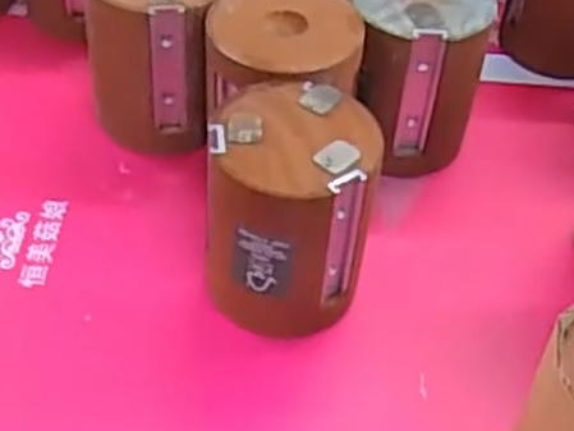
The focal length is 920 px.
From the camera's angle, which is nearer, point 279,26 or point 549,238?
point 279,26

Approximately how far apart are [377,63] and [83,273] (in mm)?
189

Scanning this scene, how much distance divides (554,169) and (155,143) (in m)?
0.237

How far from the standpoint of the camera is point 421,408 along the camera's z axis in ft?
1.432

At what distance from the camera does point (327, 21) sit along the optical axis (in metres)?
0.464

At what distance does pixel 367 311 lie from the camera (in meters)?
0.472

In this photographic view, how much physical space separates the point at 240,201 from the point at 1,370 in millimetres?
146

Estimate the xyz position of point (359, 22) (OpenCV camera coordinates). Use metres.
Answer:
(0.037, -0.098, 0.465)

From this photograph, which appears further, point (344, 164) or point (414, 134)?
point (414, 134)

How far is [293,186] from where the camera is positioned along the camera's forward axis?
1.272ft

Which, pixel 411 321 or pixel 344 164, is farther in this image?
pixel 411 321

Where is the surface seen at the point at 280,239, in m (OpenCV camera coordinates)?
(-0.003, 0.011, 0.403)

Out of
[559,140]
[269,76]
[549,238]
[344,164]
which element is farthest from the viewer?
[559,140]

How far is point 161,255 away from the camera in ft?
1.602

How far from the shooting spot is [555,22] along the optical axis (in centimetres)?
56.3

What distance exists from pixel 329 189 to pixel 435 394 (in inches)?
4.82

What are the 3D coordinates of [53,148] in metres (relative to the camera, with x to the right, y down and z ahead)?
(-0.136, -0.039, 0.533)

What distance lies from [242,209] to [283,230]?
2.0cm

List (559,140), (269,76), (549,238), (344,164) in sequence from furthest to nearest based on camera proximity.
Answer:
(559,140)
(549,238)
(269,76)
(344,164)

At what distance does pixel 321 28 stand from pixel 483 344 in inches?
6.98

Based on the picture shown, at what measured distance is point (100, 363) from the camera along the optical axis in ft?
1.465

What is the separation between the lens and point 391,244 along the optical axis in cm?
50.0

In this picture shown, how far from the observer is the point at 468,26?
473 mm
